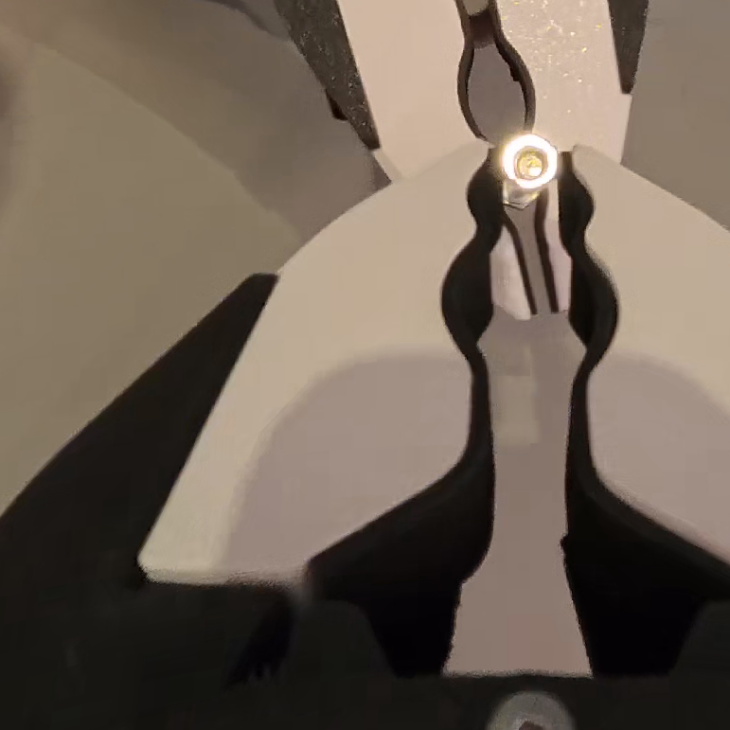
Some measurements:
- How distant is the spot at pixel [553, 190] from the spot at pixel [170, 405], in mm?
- Somewhere around 109 mm.
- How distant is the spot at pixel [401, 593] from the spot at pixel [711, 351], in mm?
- Somewhere around 40 mm.
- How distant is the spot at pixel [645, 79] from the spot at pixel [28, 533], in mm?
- Somewhere around 356 mm.
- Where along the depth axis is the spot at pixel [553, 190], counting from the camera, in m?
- Approximately 0.165 m.
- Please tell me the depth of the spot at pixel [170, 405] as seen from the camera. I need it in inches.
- It's about 3.4 in away.
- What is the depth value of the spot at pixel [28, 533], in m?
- The depth is 0.077 m.
